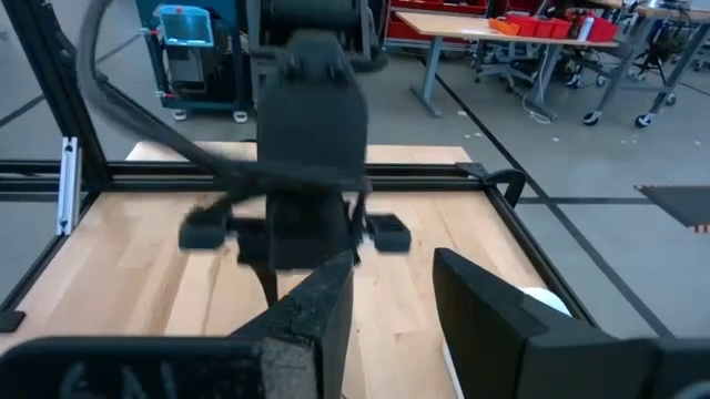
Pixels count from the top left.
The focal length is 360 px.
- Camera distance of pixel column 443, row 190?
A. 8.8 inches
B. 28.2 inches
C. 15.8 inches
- B
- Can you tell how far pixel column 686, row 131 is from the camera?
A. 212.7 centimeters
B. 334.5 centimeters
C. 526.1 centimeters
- B
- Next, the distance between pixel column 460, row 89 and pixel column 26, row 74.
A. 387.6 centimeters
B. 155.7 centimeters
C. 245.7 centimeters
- A
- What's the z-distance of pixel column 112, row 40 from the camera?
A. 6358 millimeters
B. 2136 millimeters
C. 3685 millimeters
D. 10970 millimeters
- C
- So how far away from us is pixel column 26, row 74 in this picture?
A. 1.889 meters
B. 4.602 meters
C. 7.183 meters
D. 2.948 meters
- D
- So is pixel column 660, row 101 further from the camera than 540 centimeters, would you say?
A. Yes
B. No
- B
